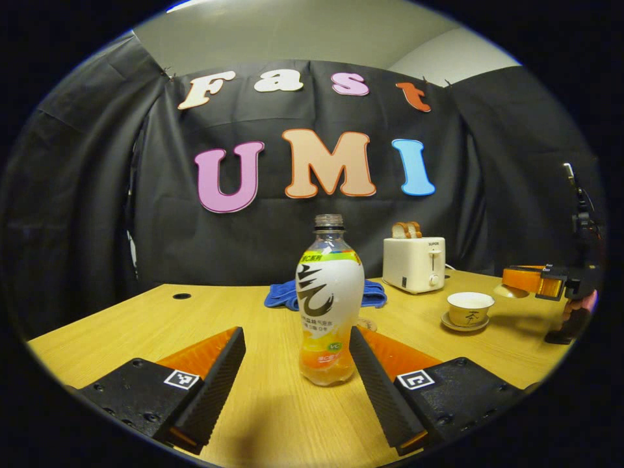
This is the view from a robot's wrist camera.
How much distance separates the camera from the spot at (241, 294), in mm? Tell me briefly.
The spot at (241, 294) is at a depth of 576 mm.
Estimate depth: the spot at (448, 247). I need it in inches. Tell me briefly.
From the lens, the spot at (448, 247) is about 30.3 in away.
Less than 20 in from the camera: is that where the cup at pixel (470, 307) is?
yep
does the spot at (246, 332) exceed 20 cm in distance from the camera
yep
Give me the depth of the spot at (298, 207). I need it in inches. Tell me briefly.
Measured from the camera, the spot at (298, 207) is 29.6 in away.
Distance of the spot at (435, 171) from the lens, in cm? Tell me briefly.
From the lens, the spot at (435, 171) is about 77.3 cm away.
